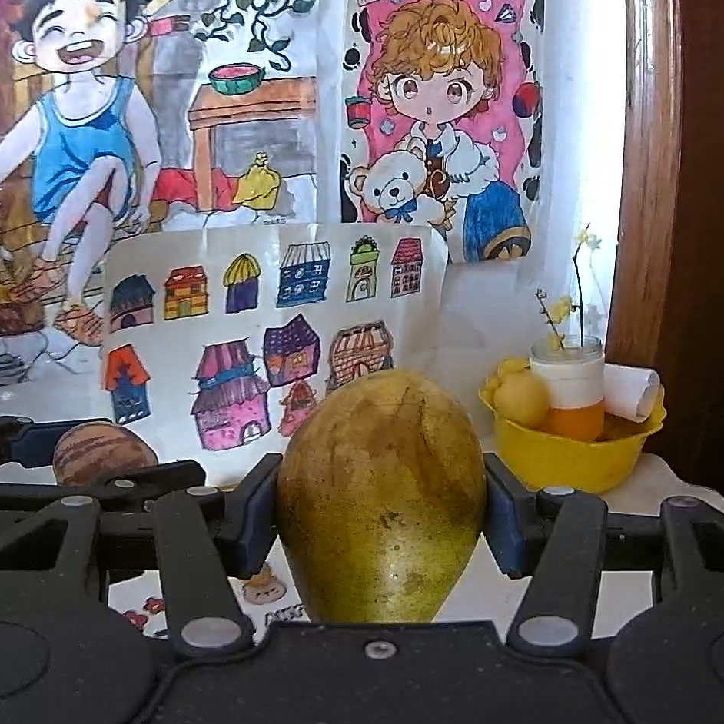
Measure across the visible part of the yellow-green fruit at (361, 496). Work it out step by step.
Real span ≈ 4.4 cm
Edges: (277, 496), (484, 496)
Span in the image = 484 − 277 = 207 px
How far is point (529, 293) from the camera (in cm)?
69.6
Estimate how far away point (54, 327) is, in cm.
44.9
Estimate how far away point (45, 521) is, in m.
0.078
